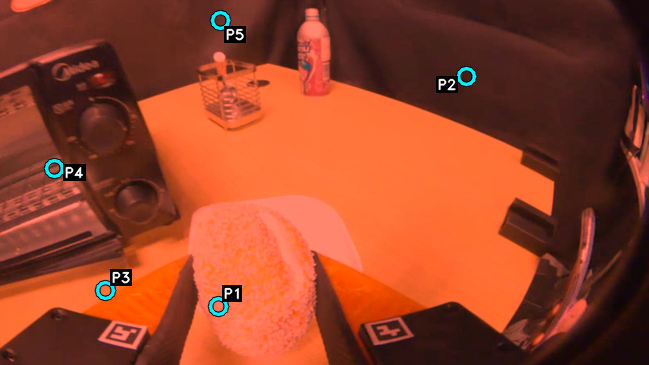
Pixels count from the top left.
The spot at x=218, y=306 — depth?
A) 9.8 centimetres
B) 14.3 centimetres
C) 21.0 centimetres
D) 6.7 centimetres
A) 9.8 centimetres
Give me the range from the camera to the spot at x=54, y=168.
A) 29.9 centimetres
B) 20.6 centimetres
B) 20.6 centimetres
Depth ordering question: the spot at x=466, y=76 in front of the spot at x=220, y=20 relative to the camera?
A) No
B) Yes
A) No
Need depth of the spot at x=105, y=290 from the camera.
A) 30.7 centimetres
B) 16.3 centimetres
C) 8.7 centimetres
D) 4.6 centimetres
B) 16.3 centimetres
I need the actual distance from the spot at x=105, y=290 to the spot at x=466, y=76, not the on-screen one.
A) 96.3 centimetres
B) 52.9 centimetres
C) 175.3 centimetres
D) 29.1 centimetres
A) 96.3 centimetres
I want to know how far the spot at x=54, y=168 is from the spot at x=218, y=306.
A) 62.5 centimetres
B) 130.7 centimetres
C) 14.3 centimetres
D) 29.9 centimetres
D) 29.9 centimetres
